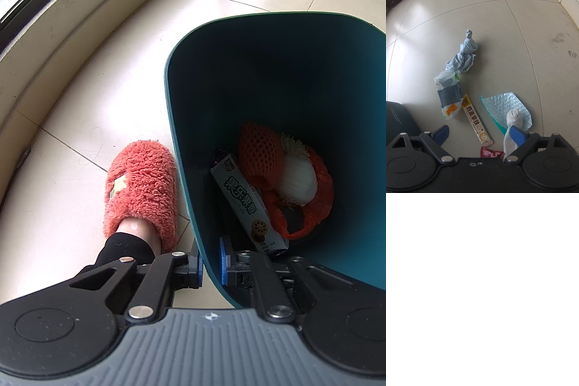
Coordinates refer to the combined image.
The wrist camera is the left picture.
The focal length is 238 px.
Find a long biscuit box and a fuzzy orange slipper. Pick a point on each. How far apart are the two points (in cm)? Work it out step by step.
Long biscuit box: at (249, 206), depth ≈ 35.6 cm
Fuzzy orange slipper: at (142, 189), depth ≈ 35.7 cm
Offset in the image plane ≈ 16.6 cm
Depth offset = 35.7 - 35.6 = 0.1 cm
Distance = √(offset in the image plane² + depth offset²) = √(16.6² + 0.1²) = 16.6 cm
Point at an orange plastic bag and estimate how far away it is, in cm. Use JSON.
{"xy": [317, 196], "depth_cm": 37.0}
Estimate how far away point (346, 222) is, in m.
0.305
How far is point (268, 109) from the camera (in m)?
0.308
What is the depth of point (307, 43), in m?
0.189
